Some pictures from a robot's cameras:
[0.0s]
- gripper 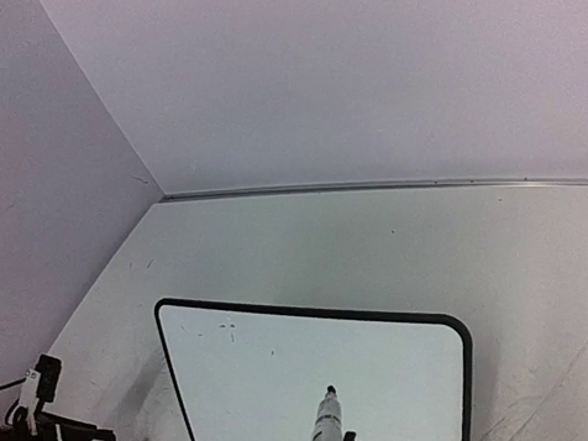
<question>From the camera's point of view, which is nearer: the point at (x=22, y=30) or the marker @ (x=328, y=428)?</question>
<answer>marker @ (x=328, y=428)</answer>
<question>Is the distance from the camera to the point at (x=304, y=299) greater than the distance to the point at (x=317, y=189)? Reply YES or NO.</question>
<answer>NO</answer>
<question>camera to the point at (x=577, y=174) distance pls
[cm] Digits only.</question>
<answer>56.2</answer>
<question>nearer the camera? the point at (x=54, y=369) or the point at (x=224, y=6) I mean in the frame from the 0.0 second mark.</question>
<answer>point at (x=54, y=369)</answer>
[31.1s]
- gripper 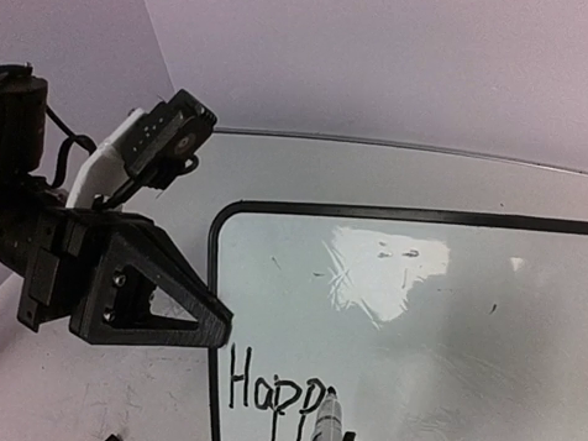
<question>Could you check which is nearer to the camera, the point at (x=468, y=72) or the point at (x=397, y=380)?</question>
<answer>point at (x=397, y=380)</answer>
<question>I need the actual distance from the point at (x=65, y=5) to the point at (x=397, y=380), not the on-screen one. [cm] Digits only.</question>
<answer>74.6</answer>
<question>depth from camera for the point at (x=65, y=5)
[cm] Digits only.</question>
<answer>59.5</answer>
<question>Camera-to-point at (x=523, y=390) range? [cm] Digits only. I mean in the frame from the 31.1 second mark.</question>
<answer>16.2</answer>
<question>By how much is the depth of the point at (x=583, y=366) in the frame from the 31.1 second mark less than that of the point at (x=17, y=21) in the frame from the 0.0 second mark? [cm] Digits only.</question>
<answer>56.0</answer>
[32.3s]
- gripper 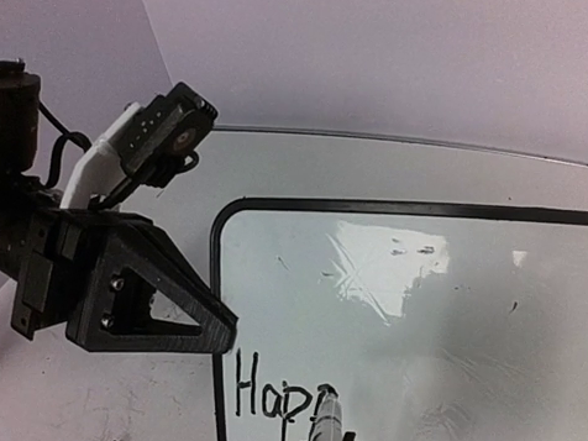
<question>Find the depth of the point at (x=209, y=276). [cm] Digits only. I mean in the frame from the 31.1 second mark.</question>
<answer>21.5</answer>
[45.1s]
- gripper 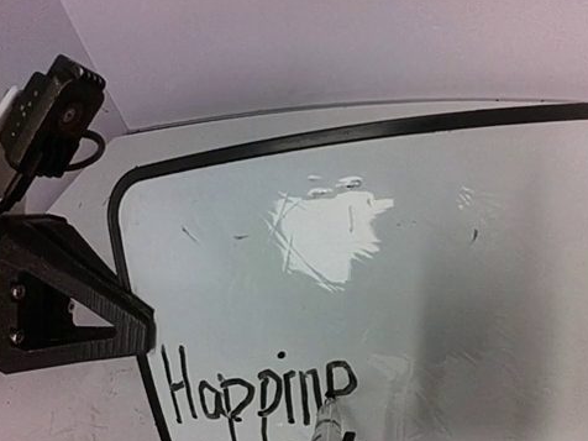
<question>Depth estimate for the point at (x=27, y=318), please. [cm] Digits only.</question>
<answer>16.2</answer>
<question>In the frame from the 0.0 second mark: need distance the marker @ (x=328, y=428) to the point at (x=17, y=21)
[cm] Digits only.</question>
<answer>98.1</answer>
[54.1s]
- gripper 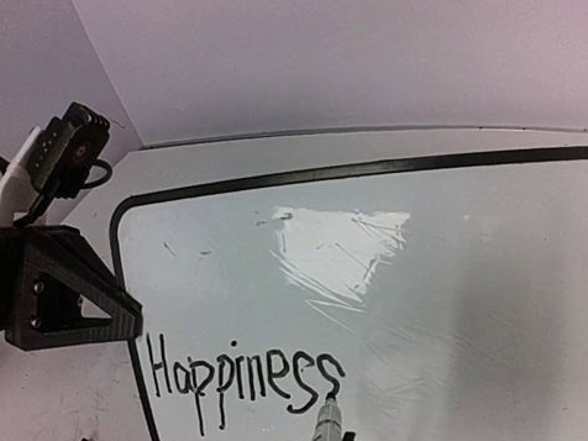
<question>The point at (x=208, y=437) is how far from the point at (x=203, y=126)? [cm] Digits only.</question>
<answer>67.8</answer>
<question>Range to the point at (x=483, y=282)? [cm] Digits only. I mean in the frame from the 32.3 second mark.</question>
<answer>15.7</answer>
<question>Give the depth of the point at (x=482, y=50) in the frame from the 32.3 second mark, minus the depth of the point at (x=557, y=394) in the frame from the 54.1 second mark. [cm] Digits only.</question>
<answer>33.7</answer>
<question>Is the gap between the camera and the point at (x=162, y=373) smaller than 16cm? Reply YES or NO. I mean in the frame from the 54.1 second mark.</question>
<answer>NO</answer>
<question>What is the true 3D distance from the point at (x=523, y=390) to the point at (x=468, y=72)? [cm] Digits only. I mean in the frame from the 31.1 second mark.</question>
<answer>47.8</answer>
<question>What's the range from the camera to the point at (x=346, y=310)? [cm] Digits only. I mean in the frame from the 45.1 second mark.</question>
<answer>14.3</answer>
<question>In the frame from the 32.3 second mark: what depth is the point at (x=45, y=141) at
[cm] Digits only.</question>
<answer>61.5</answer>
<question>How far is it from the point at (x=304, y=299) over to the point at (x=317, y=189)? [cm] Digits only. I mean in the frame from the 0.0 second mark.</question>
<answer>28.5</answer>
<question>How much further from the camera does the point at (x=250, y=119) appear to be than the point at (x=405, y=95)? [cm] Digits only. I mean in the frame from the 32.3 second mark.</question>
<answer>19.9</answer>
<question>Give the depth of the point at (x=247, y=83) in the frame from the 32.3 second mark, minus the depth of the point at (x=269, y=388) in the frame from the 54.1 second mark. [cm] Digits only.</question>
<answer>54.5</answer>
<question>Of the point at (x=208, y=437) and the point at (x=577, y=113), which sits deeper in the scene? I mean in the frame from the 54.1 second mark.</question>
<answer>point at (x=577, y=113)</answer>
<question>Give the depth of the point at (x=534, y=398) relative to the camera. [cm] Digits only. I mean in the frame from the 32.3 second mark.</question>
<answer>15.2</answer>
